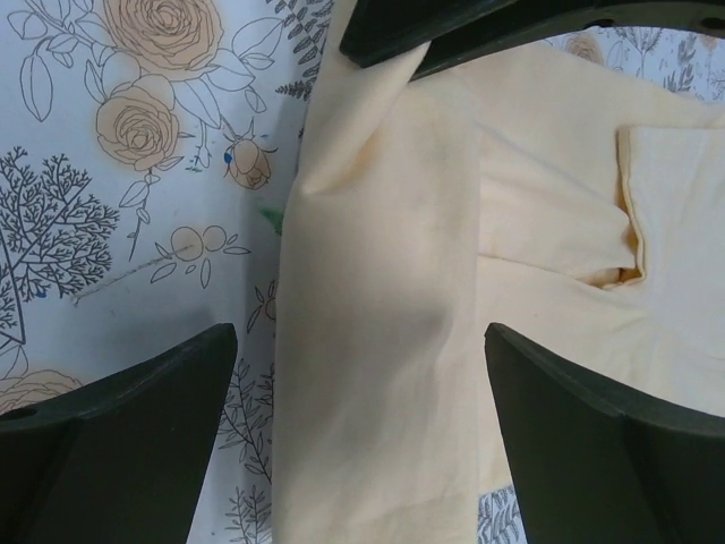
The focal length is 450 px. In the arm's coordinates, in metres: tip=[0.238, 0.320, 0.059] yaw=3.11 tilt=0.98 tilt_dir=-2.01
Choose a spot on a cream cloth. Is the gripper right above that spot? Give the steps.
Cream cloth: pixel (454, 209)
Spot straight below the gripper: (355, 333)
Gap right in the picture ~ 0.042 m
Gap up in the picture ~ 0.045 m
Picture right, in the arm's axes = (cos(yaw), sin(yaw)) = (cos(3.11), sin(3.11)) = (-1.000, 0.032)
Picture up, in the arm's axes = (-sin(yaw), cos(yaw)) = (-0.032, -1.000)
Move = gap right * picture right + gap up * picture up = 0.042 * (-1.000, 0.032) + 0.045 * (-0.032, -1.000) = (-0.043, -0.044) m
Target = tip + move = (0.238, 0.320) + (-0.043, -0.044) = (0.195, 0.276) m
Distance to move = sqrt((-0.043)**2 + (-0.044)**2) = 0.062 m
Lined up (within 0.02 m)? 0.062 >= 0.02, so no
